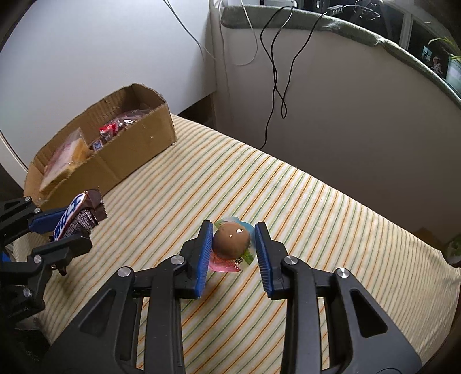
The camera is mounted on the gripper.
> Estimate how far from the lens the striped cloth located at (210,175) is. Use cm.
19.8cm.
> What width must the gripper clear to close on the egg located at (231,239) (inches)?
0.9in.
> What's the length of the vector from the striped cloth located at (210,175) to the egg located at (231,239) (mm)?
103mm.
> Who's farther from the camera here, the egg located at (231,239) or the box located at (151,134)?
The box.
